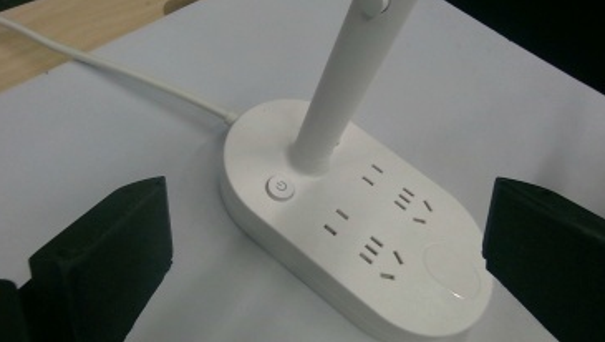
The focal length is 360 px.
distance from the stem @ column 340, row 87 to the spot at column 542, row 271 - 10.6 centimetres.
distance from the spot at column 383, row 341 to the spot at column 566, row 181 - 23.3 centimetres.
distance from the spot at column 103, row 156 to the spot at column 315, row 210 - 13.5 centimetres.
distance from the spot at column 292, row 57 to the spot at column 572, row 324 - 28.2 centimetres.
estimated depth of the spot at column 542, row 271 - 7.7 centimetres.
the spot at column 566, row 181 distance to camera - 31.6 centimetres.
